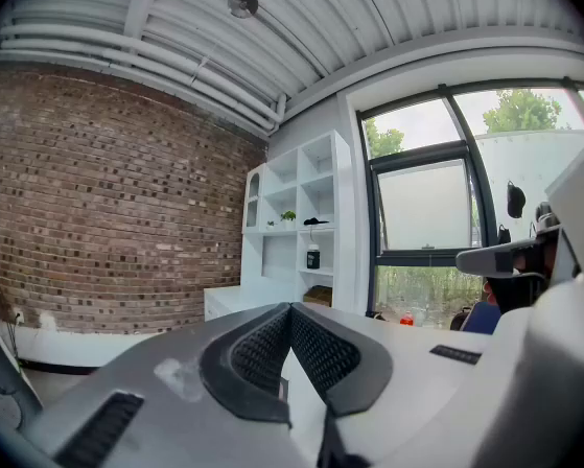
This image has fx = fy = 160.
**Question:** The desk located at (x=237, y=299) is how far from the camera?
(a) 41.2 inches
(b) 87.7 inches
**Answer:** (a) 41.2 inches

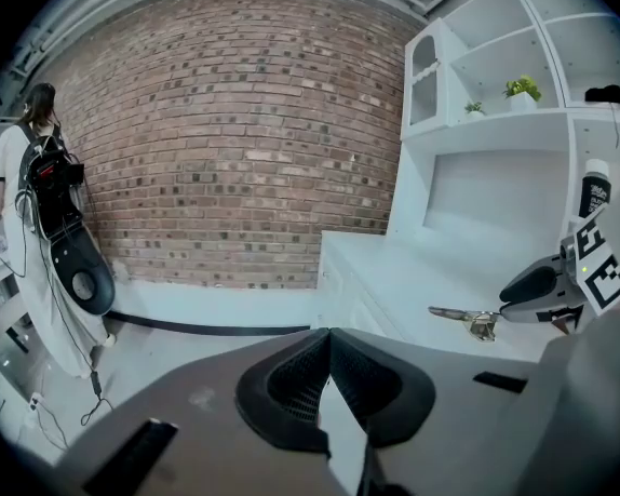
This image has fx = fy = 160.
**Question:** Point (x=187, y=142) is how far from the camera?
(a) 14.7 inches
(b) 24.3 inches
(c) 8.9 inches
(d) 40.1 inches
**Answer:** (b) 24.3 inches

